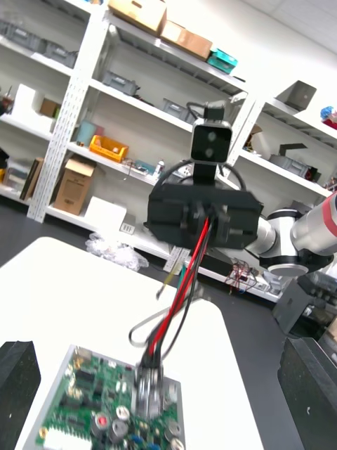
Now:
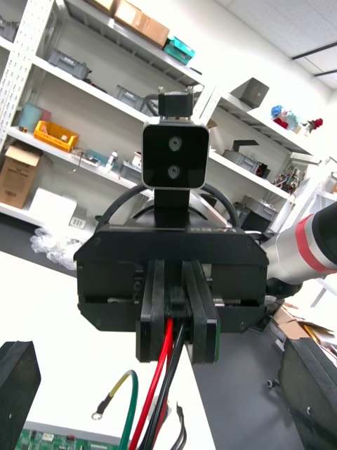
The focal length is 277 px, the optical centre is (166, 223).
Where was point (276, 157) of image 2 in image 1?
[326, 159]
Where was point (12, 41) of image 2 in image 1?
[72, 67]
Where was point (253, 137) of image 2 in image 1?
[301, 140]
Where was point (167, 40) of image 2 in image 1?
[210, 52]
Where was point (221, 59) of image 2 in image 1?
[265, 65]
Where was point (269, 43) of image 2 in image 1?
[315, 44]
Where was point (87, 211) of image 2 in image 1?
[136, 218]
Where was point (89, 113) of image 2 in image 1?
[138, 126]
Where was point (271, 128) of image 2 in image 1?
[320, 129]
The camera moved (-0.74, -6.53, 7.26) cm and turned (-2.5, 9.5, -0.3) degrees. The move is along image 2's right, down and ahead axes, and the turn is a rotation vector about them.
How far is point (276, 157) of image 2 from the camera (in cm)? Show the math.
Same point in image 1: (326, 159)
Lens distortion: small
With the camera's turn undone = (326, 159) rotated by (2.5, -9.5, 0.3) degrees = (271, 152)
Shift in x = 271 - 276 = -5 px, too small to triangulate
Depth ≈ 311.4 cm
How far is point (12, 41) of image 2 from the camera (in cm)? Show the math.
Same point in image 1: (72, 67)
Lens distortion: too large to triangulate
Depth ≈ 194.2 cm
